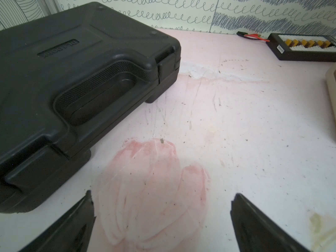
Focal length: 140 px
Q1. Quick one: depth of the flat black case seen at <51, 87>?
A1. about 0.122 m

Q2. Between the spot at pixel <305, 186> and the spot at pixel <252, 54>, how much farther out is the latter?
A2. about 0.136 m

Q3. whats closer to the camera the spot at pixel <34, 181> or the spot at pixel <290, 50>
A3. the spot at pixel <34, 181>

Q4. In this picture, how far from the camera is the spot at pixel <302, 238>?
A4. about 0.134 m

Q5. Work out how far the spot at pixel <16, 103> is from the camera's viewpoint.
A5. about 0.109 m

